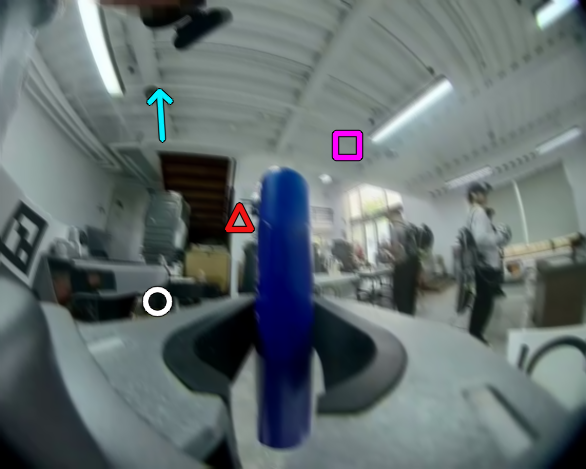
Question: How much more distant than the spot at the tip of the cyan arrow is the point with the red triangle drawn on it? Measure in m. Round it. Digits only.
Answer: 1.4

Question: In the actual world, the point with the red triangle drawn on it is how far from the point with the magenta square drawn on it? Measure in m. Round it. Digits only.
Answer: 2.1

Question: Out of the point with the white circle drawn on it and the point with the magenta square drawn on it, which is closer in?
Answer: point with the white circle drawn on it

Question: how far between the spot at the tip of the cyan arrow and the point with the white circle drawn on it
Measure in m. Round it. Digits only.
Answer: 2.4

